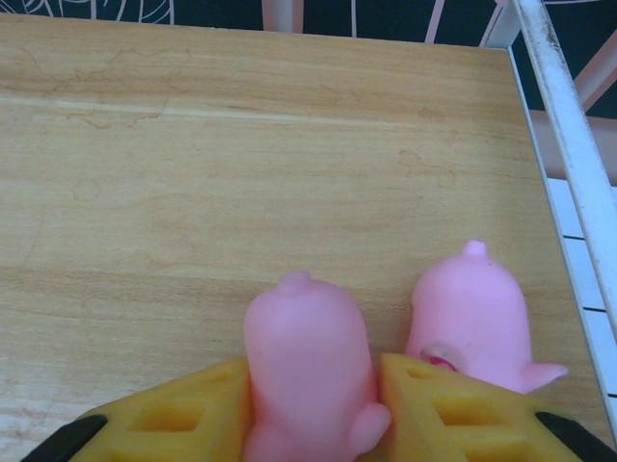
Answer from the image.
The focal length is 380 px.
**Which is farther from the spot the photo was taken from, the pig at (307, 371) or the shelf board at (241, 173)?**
The shelf board.

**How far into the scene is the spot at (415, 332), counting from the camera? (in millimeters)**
101 mm.

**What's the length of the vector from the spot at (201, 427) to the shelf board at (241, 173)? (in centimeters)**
9.6 cm.

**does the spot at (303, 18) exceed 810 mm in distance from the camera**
Nope.

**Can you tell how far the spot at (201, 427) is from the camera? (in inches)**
2.4 in.

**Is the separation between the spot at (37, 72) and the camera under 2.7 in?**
Nope.

